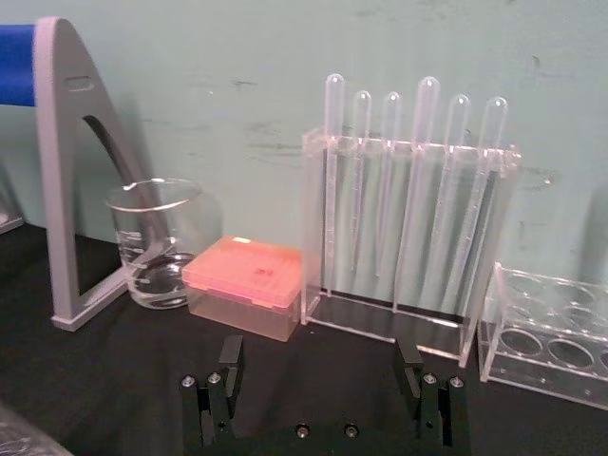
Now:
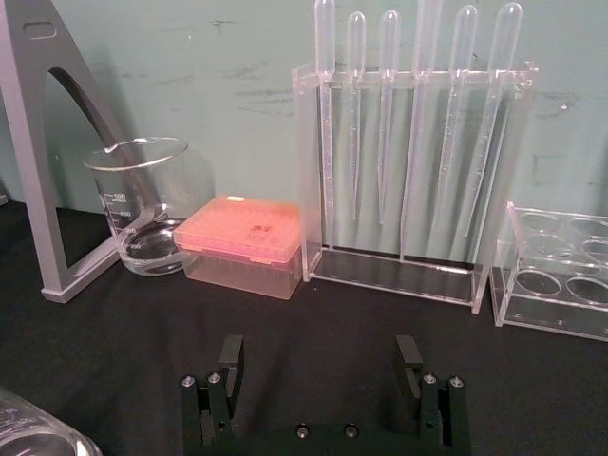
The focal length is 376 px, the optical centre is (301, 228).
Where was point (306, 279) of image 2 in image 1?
[303, 322]
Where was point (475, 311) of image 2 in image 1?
[462, 364]
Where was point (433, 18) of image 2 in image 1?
[432, 97]
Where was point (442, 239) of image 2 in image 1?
[434, 293]
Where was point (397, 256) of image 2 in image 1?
[391, 304]
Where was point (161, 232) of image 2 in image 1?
[169, 266]
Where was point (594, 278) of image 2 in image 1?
[573, 341]
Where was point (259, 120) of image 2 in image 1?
[269, 170]
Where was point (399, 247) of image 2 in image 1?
[393, 297]
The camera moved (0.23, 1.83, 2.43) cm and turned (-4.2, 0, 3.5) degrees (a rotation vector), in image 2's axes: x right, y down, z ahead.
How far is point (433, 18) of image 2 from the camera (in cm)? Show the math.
In image 1: (432, 97)
Lens distortion: small
With the camera's turn undone = (432, 97) rotated by (4.2, 0, -3.5) degrees = (427, 57)
Parallax in y = 57 - 18 = 39 px
Pixels from centre = 57 - 228 = -171 px
Depth = (focal length · move down - pixels from centre · move ahead) / parallax = (376 · 1.83 - (-171) · 2.43) / 39 = (688.08 - (-415.53)) / 39 = 1103.61 / 39 = 28.3 cm
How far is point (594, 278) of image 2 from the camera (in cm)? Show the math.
In image 1: (573, 341)
Lens distortion: small
With the camera's turn undone = (573, 341) rotated by (4.2, 0, -3.5) degrees = (574, 295)
Parallax in x = 574 - 594 = -20 px
Pixels from centre = 574 - 301 = 273 px
Depth = (focal length · move right - pixels from centre · move ahead) / parallax = (376 · 0.23 - 273 · 2.43) / (-20) = (86.48 - 663.39) / (-20) = -576.91 / (-20) = 28.8 cm
